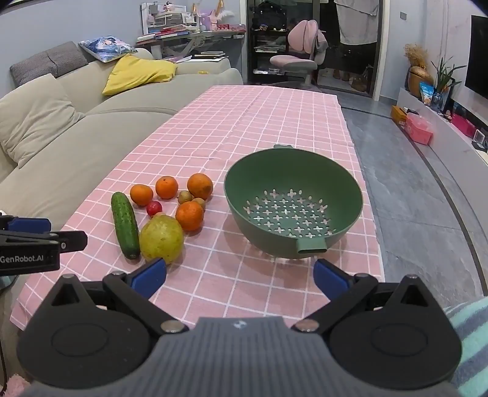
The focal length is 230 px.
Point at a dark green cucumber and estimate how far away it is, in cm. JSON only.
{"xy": [124, 218], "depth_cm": 33.3}
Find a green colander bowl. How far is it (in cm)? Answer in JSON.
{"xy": [293, 202], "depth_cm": 40.3}
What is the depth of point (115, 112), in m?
0.851
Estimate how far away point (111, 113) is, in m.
0.847
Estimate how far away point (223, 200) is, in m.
0.411
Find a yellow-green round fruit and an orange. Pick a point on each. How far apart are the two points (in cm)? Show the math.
Yellow-green round fruit: at (161, 236), depth ≈ 28.1 cm
Orange: at (188, 215), depth ≈ 33.8 cm
Offset in the image plane ≈ 3.4 cm
Depth offset = 33.8 - 28.1 = 5.7 cm
Total distance = √(offset in the image plane² + depth offset²) = √(3.4² + 5.7²) = 6.6 cm
